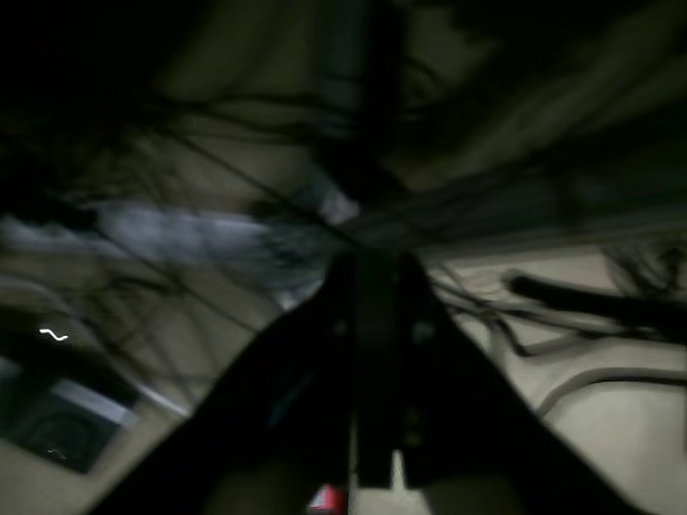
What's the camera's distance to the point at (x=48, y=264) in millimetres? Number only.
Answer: 658
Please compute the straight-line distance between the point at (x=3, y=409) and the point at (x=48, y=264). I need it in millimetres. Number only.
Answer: 168
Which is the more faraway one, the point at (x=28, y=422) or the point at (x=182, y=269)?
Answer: point at (x=182, y=269)
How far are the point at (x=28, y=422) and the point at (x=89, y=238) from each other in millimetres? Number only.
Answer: 216
